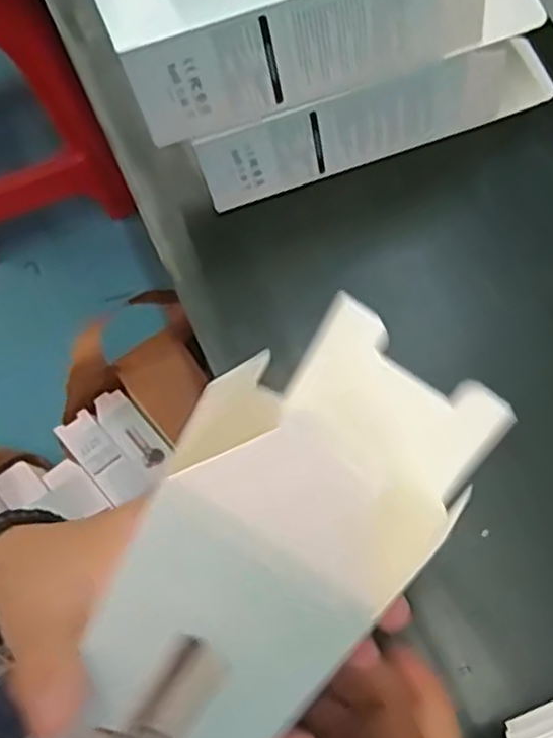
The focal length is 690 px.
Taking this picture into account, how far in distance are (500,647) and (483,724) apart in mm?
37

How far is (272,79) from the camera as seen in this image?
0.378 m

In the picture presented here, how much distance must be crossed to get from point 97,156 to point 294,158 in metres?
0.954

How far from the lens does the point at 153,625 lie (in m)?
0.180

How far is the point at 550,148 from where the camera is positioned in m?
0.434

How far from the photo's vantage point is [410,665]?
233 mm

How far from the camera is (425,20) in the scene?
374 millimetres

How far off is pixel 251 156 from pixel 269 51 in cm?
6.4

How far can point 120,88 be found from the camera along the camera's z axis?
1.651ft

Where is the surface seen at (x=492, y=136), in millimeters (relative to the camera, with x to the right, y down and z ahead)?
(143, -148, 444)

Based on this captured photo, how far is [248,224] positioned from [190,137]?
7.4 cm

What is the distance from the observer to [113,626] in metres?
0.186

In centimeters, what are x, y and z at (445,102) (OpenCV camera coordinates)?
(10.6, -15.8, 42.5)

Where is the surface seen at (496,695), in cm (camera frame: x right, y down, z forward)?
(10.8, 16.0, 30.7)

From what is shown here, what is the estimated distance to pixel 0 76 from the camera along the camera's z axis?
60.69 inches

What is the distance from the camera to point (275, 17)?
35.1cm
